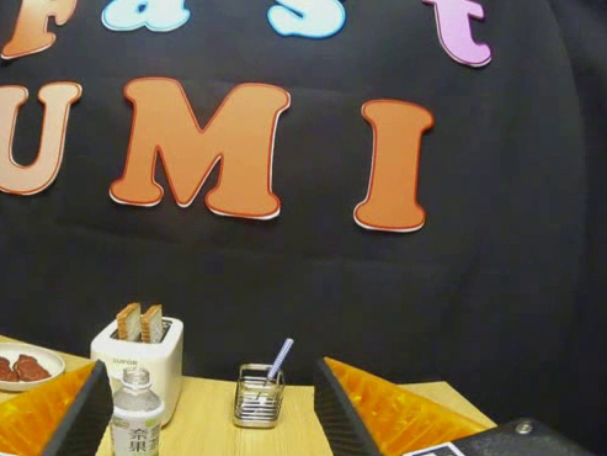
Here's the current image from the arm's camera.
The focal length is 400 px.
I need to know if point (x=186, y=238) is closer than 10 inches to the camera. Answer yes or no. no
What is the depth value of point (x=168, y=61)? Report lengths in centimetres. ~73.8 centimetres
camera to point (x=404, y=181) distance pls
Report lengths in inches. ~30.2 inches
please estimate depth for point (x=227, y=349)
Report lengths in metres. ~0.731 metres
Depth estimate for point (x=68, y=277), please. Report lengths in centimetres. ~71.5 centimetres
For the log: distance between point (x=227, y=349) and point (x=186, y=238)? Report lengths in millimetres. ~256 millimetres
